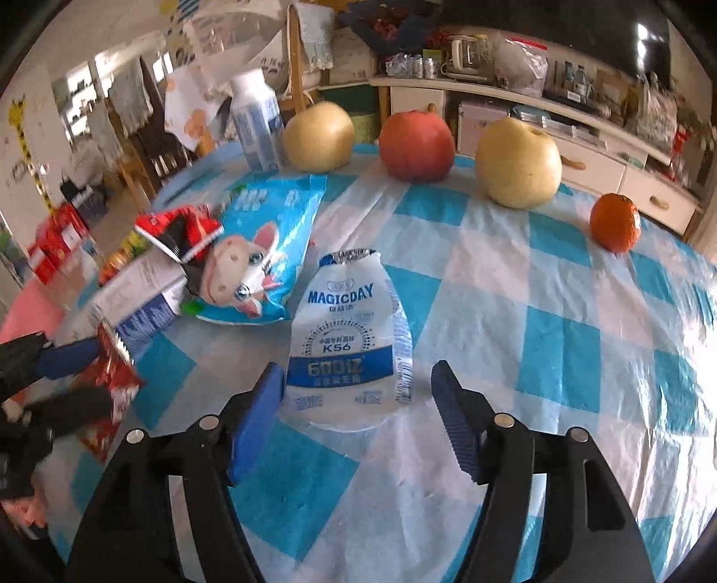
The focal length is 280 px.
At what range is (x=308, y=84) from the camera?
40.11 inches

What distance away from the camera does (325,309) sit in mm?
128

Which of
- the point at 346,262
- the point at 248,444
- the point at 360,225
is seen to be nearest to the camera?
the point at 248,444

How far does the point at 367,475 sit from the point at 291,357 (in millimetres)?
61

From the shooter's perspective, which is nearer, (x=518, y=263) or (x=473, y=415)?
(x=473, y=415)

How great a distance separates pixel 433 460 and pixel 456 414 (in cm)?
3.3

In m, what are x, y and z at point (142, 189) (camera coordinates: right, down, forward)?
(-1.631, -0.796, 1.465)

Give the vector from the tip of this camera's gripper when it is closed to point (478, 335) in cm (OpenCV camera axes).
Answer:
(6.0, -1.6, 0.5)

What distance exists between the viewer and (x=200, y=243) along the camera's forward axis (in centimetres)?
14.6

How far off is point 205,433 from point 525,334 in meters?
0.151

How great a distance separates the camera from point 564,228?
18.2 centimetres

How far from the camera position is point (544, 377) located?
11.3 cm

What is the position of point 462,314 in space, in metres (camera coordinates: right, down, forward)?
(0.056, 0.010, 0.144)

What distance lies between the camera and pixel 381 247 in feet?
0.608

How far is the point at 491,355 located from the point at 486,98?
123.5 centimetres

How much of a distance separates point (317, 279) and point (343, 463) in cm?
8.9

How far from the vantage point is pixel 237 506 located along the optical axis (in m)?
0.089

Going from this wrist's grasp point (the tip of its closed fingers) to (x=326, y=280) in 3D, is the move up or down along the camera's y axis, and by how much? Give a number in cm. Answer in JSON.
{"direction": "up", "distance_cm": 4.4}

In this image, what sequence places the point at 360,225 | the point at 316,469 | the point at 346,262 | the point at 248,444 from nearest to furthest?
the point at 248,444
the point at 316,469
the point at 346,262
the point at 360,225

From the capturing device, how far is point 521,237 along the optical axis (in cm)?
17.9

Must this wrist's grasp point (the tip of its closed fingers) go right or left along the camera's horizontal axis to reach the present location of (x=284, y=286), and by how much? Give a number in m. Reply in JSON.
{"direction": "left", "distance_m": 0.042}

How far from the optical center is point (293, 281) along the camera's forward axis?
15.2cm

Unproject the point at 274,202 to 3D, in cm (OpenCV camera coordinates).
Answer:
(-5.3, -5.8, 15.7)

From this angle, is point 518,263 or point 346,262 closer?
point 346,262

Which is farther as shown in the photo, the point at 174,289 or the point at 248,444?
the point at 174,289

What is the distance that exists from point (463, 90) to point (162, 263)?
3.845ft

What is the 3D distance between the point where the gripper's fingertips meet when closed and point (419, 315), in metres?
0.044
